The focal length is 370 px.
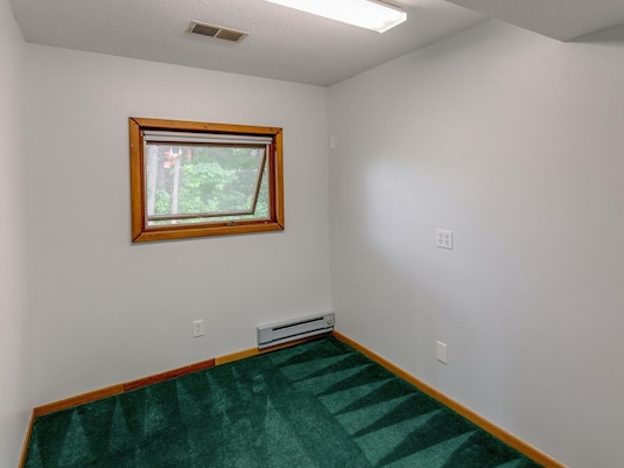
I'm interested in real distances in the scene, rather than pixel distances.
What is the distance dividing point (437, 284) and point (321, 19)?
5.83 feet

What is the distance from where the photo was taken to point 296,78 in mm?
3116

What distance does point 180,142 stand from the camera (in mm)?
2762

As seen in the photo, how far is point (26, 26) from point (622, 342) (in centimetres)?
341

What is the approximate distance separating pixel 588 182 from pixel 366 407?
1.78 m

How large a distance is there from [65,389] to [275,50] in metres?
2.69

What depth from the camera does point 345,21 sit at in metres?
2.01

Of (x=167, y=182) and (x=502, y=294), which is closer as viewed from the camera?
(x=502, y=294)

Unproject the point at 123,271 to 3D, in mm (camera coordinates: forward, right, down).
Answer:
(2595, -1366, 270)

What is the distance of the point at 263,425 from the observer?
2244 mm

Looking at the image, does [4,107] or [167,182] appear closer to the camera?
[4,107]

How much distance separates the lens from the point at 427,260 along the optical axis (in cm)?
255

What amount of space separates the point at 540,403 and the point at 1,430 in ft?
8.39

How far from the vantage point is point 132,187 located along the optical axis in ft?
8.41

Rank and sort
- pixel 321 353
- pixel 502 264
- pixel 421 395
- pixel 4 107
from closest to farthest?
pixel 4 107
pixel 502 264
pixel 421 395
pixel 321 353

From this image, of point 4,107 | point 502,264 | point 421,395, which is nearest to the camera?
point 4,107

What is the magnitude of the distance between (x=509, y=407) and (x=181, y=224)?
2.49m

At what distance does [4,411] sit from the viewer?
61.6 inches

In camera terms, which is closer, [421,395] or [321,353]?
[421,395]

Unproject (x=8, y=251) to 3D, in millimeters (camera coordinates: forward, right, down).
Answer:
(1706, -1457, 84)

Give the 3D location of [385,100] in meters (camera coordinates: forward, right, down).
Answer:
(2.80, 0.55, -1.01)

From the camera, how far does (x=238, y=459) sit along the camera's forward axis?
77.4 inches

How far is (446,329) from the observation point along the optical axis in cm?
246
